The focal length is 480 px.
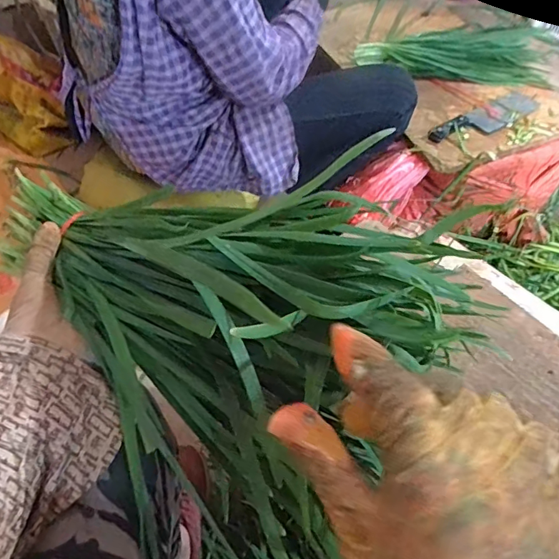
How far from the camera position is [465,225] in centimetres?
104.1

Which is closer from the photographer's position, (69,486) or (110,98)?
(69,486)

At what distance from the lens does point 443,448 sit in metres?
0.170

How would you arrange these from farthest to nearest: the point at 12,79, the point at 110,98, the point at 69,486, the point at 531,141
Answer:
the point at 12,79 > the point at 531,141 > the point at 110,98 > the point at 69,486

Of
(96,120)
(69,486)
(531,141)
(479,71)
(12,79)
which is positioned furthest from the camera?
(12,79)

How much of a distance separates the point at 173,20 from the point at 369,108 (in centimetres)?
39.2

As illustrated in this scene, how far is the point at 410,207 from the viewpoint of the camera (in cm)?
98.2

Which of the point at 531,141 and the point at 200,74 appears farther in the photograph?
the point at 531,141

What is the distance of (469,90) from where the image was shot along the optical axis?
105.2cm

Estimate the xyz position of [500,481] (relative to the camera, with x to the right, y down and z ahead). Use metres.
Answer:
(0.080, 0.073, 0.171)

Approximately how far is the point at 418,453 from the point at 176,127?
732 mm

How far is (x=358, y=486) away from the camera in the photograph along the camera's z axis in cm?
19.4

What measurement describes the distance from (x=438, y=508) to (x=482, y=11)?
7.475 ft

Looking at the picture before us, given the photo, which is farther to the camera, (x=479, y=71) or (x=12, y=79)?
(x=12, y=79)

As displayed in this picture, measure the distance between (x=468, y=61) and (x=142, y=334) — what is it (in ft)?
3.464

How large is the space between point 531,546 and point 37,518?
323mm

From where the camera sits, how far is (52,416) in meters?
0.347

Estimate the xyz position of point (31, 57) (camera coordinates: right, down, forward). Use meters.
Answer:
(-0.721, -0.645, 1.388)

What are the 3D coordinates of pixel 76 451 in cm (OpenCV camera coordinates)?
(-15.4, 13.1, 36.2)

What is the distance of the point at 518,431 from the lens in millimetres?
191

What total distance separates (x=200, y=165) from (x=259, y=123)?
0.125 meters

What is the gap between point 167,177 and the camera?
834mm

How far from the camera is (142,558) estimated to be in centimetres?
38.6
